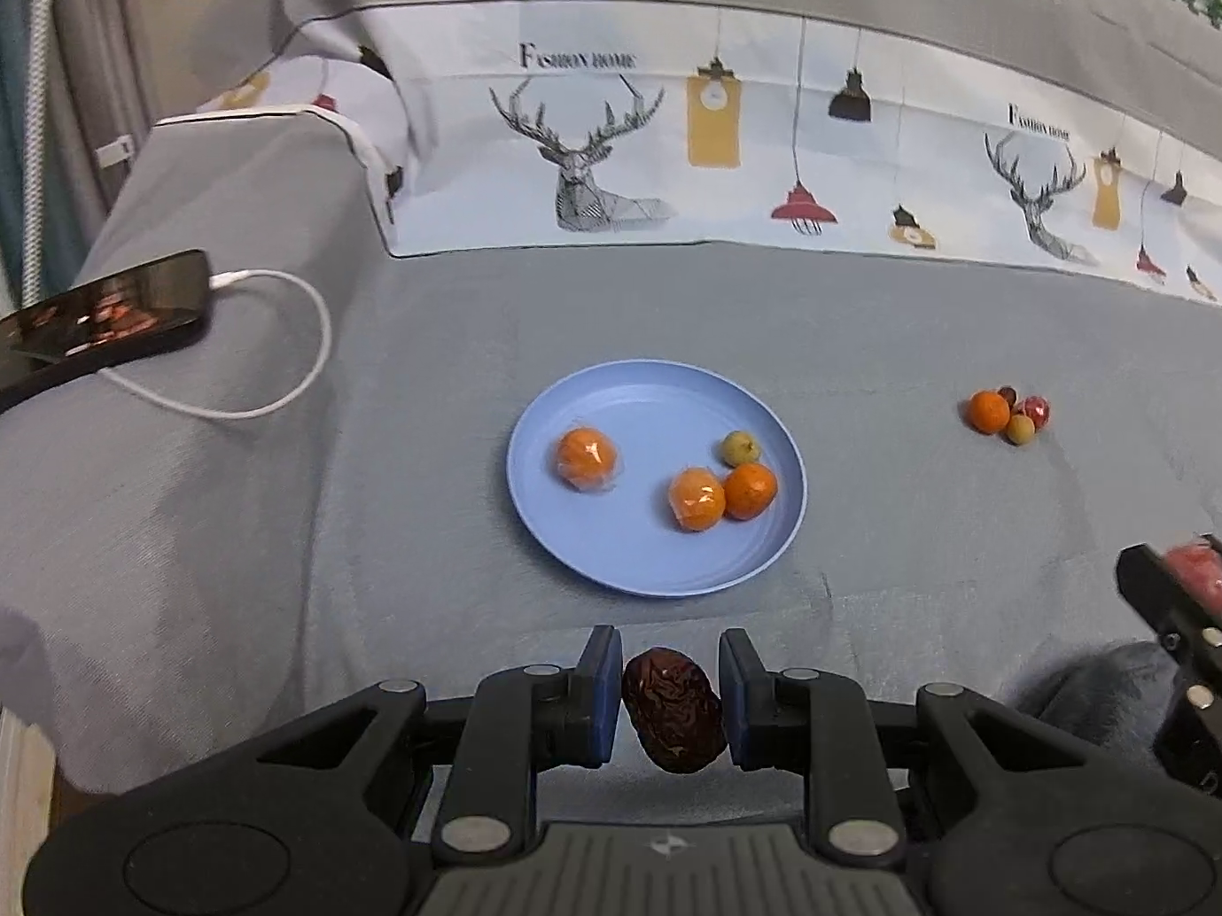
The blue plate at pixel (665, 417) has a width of 19.6 cm.
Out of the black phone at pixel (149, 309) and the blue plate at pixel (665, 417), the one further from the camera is the blue plate.
